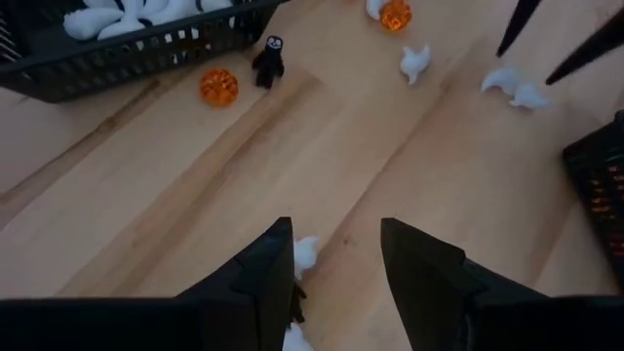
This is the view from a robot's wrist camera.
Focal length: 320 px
Operator: What gripper opening do I need for the orange pumpkin?
Robot: 24 mm
Operator: Guess how far the orange pumpkin is from the lens.
Robot: 195 mm
